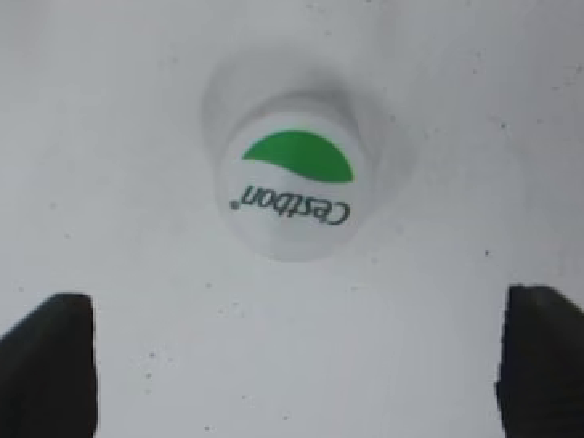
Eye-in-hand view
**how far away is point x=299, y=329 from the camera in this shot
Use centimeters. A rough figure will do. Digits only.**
17

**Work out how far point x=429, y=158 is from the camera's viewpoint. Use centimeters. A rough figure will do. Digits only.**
16

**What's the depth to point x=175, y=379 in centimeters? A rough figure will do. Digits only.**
17

